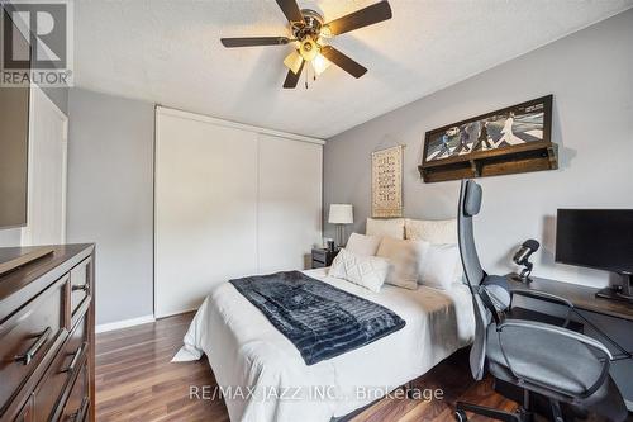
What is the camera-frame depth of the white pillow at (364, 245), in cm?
282.4
